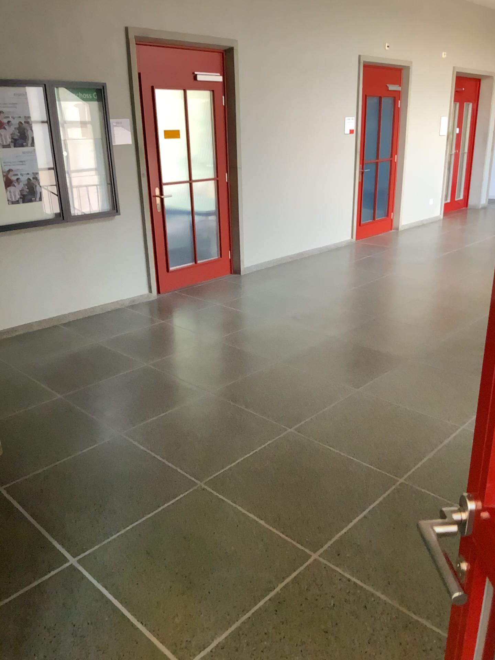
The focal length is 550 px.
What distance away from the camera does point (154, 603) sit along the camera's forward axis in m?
1.96

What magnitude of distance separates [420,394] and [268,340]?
1.35 meters

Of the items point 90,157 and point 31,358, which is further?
point 90,157

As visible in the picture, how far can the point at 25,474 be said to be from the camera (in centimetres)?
272

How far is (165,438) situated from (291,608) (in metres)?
1.29

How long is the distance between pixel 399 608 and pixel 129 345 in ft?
9.62

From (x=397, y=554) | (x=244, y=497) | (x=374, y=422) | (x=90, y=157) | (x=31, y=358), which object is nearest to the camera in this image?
(x=397, y=554)

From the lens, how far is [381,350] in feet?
13.5

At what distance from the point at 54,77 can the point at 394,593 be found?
4.38m

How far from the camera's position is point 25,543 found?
2260mm

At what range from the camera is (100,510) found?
2.45 meters

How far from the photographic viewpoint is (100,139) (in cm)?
483

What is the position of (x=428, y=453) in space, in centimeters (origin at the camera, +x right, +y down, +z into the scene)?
(92, 67, 280)

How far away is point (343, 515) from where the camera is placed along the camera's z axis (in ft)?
7.83

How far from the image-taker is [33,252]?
15.3 ft

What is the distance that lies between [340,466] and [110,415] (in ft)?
4.59

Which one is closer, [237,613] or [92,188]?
[237,613]

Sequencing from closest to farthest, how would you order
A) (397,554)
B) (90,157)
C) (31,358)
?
(397,554)
(31,358)
(90,157)

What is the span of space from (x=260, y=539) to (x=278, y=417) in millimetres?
1019

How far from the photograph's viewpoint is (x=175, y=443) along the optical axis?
297 cm

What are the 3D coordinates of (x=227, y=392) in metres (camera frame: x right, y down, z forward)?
(-0.13, 0.45, 3.55)

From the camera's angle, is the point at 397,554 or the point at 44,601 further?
the point at 397,554

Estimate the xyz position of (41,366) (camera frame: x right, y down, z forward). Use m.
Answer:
(-1.49, 0.31, 3.98)
